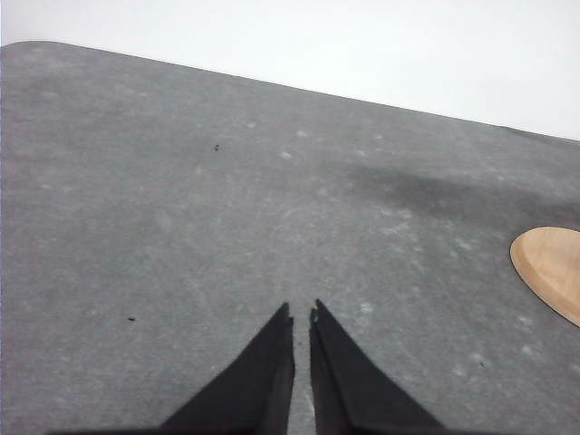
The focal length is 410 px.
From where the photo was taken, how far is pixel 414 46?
2.180ft

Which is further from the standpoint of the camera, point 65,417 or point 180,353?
point 180,353

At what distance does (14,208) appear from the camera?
1.014 ft

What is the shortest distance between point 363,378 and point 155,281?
0.725ft

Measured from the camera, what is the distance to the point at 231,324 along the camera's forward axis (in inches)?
10.11

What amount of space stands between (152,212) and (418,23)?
52.6 centimetres

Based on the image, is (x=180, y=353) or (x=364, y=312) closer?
(x=180, y=353)

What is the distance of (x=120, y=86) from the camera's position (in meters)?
0.553

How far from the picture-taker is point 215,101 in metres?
0.573

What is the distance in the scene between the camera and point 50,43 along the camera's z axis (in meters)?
0.652

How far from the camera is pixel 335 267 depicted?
1.059 feet

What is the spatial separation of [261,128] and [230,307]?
12.30 inches

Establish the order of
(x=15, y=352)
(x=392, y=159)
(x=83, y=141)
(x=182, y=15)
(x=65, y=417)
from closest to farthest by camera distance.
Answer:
(x=65, y=417) → (x=15, y=352) → (x=83, y=141) → (x=392, y=159) → (x=182, y=15)

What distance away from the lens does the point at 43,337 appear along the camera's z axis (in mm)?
225

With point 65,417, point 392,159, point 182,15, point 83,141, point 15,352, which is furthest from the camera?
point 182,15

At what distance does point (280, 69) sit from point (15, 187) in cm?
46.1

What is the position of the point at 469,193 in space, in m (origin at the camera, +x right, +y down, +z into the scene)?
(0.196, -0.027, 0.483)

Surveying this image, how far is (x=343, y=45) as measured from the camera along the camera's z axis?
0.665m

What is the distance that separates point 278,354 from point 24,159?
14.72 inches

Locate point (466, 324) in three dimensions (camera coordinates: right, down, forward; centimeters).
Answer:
(11.8, 7.8, 29.8)

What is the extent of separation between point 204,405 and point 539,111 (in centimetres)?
80.3

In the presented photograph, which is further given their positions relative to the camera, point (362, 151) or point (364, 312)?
point (362, 151)

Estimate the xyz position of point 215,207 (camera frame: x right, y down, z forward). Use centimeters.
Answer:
(-7.6, -0.9, 36.1)
